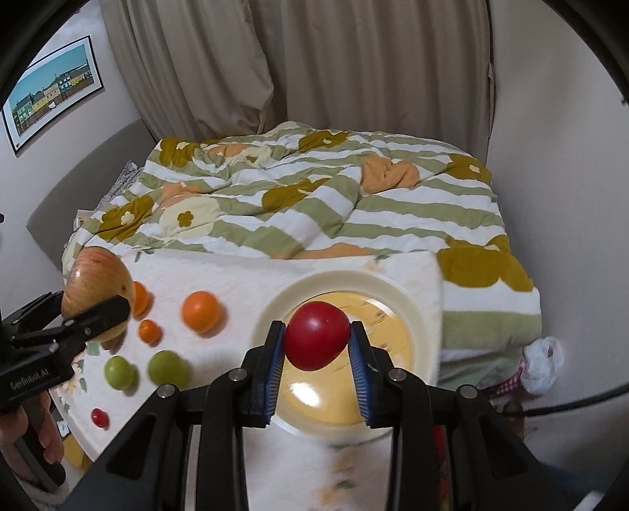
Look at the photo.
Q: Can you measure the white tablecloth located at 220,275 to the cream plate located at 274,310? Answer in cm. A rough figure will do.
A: Roughly 14 centimetres in a straight line.
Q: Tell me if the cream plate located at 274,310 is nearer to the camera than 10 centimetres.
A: nope
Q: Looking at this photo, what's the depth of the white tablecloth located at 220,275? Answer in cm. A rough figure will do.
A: It's 36 centimetres away.
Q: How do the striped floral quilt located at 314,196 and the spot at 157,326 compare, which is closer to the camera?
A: The spot at 157,326 is closer.
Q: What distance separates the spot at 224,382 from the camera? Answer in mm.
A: 69 millimetres.
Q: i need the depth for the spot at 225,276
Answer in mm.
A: Its depth is about 360 millimetres.
